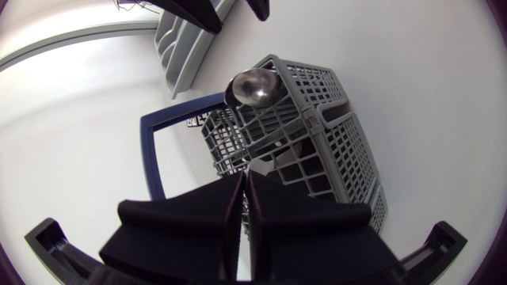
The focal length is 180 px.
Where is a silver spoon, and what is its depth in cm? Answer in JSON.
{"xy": [252, 85], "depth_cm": 12.0}
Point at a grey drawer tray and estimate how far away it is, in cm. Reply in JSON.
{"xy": [178, 39], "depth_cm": 39.0}
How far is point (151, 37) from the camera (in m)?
0.976
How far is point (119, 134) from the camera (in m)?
0.588
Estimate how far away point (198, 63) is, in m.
0.417
